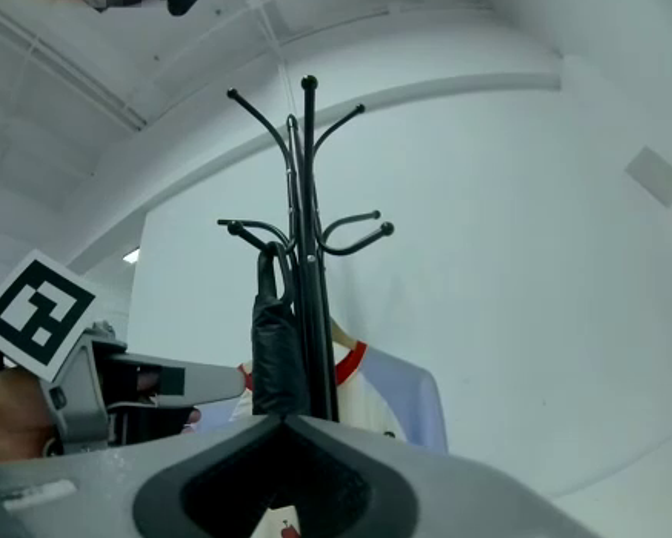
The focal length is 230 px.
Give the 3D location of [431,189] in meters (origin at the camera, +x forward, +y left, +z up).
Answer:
(0.751, -0.314, 0.258)

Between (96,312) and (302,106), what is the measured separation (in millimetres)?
1254

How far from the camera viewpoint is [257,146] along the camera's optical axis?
1.061m

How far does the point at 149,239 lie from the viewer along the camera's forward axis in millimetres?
1080

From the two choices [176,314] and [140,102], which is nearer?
[176,314]

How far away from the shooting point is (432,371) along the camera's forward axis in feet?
1.797

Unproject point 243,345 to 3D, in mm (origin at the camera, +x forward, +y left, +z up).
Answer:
(689, 297, -249)

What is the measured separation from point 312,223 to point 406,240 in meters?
0.406

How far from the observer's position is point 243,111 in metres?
1.212

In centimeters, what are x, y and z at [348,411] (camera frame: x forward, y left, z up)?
(35.6, -2.9, -23.9)

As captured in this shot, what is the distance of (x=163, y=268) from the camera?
3.109 feet

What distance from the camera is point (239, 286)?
2.568ft

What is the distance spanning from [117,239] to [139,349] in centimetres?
114.7

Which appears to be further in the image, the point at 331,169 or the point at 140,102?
the point at 140,102

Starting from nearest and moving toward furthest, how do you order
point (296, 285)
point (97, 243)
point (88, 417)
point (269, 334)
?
point (88, 417)
point (269, 334)
point (296, 285)
point (97, 243)

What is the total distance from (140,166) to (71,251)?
4.180ft

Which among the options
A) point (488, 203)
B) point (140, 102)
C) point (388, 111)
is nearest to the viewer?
point (488, 203)

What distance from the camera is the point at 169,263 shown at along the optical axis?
944 mm

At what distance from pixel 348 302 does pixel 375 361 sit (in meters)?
0.285

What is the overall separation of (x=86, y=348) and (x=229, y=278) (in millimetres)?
776

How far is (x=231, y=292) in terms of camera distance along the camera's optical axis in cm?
78.1

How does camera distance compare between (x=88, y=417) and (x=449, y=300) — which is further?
(x=449, y=300)

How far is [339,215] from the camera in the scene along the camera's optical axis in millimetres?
792
